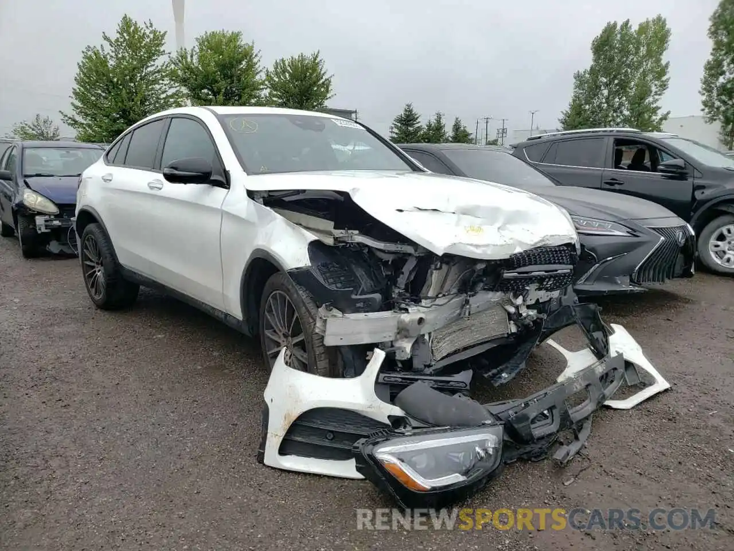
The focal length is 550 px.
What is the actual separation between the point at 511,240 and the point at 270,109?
7.70 ft

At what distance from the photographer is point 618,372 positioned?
3100 millimetres

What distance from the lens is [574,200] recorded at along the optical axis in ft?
17.7

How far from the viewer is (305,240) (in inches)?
111

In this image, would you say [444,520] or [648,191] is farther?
[648,191]

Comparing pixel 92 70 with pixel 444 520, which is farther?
pixel 92 70

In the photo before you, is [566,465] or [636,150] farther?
[636,150]

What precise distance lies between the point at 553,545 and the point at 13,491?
2.32 meters

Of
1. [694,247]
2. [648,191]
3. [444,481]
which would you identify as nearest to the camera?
[444,481]

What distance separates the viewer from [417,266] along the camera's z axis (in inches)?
107

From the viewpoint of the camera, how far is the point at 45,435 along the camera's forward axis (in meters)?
2.98

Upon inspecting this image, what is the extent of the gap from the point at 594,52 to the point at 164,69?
110 ft

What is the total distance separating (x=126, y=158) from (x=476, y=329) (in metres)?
3.55

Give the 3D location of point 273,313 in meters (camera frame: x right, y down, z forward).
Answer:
(-0.53, 0.21, 3.16)

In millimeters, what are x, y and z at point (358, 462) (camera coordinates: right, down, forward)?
(-35, 734, 2174)

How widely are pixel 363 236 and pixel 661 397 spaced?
2.15 m

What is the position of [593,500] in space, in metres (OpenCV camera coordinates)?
(0.97, 0.96, 2.38)

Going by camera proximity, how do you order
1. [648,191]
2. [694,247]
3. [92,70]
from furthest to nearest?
[92,70] → [648,191] → [694,247]

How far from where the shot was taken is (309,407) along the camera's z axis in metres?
2.47

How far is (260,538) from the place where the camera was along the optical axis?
7.09 ft

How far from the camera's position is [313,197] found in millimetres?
2869

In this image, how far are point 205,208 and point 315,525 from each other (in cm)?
211

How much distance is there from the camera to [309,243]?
9.23 ft
